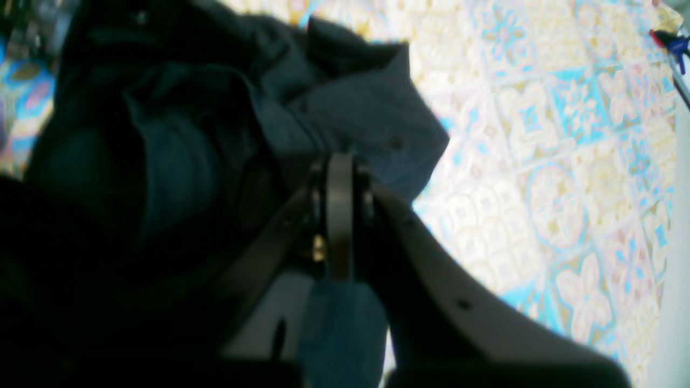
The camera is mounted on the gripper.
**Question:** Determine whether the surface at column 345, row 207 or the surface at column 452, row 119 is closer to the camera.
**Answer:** The surface at column 345, row 207

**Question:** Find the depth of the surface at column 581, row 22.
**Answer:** About 34.6 centimeters

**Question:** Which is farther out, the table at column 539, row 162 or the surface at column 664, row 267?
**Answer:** The surface at column 664, row 267

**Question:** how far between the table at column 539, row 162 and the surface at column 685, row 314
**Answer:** About 27.2 centimeters

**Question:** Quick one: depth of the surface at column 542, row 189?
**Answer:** About 26.8 centimeters

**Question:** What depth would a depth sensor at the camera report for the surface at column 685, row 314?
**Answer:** About 32.8 centimeters

